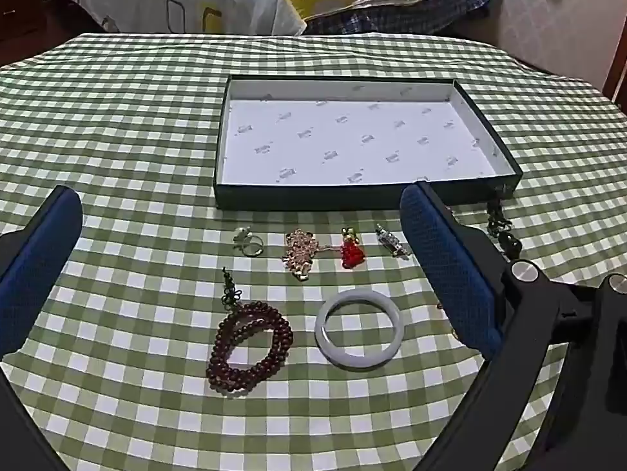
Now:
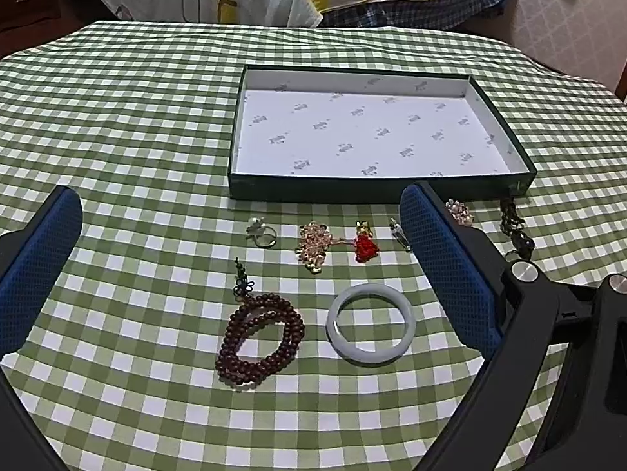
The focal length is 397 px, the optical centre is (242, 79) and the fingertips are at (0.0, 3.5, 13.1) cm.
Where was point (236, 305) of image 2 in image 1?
[224, 313]
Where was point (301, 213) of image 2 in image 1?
[287, 222]
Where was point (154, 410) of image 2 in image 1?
[147, 418]
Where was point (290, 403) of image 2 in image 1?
[281, 409]
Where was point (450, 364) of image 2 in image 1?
[439, 366]
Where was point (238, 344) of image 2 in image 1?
[228, 351]
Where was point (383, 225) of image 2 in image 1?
[369, 231]
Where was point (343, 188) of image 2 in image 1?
[329, 195]
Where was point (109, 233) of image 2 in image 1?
[98, 245]
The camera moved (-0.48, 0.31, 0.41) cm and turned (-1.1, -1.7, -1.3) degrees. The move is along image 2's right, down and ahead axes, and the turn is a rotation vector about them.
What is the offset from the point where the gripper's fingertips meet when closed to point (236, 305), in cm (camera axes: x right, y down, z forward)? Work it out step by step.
In image 1: (224, 313)
Lens distortion: too large to triangulate
Depth by eye ~ 26.8 cm
Right of the camera ~ -0.5 cm
Down from the camera ~ 17.3 cm
Offset = (right, down, depth) - fingertips = (-0.5, 17.3, 26.8) - (0.0, 3.5, 13.1) = (-0.5, 13.8, 13.7) cm
Between the fingers? no
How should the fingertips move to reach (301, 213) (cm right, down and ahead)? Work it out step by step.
In image 1: (287, 222)
Lens distortion: small
Without the rotation = (287, 222) rotated by (1.1, 1.7, 1.3) degrees = (295, 215)
Shift in x = 295 - 301 = -6 px, too small to triangulate
Depth by eye ~ 35.2 cm
Right of the camera ~ 5.5 cm
Down from the camera ~ 12.6 cm
Offset = (right, down, depth) - fingertips = (5.5, 12.6, 35.2) - (0.0, 3.5, 13.1) = (5.5, 9.1, 22.1) cm
Between the fingers? no
